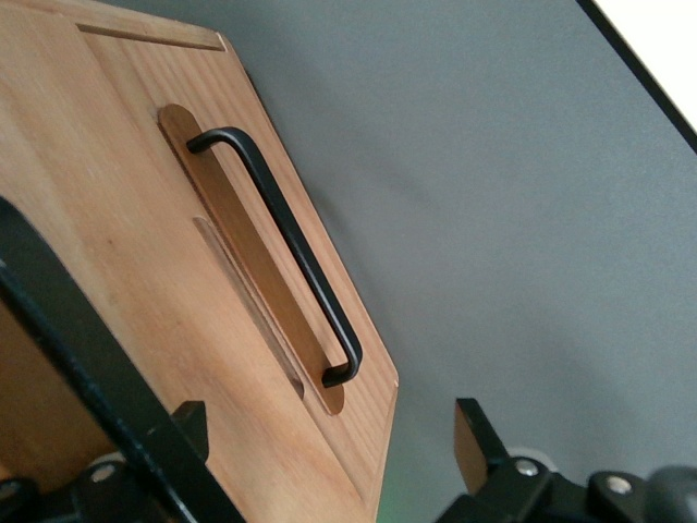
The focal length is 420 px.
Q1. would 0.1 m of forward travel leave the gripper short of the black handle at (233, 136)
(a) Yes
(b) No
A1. (b)

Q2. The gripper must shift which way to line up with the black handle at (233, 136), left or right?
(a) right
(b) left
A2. (b)

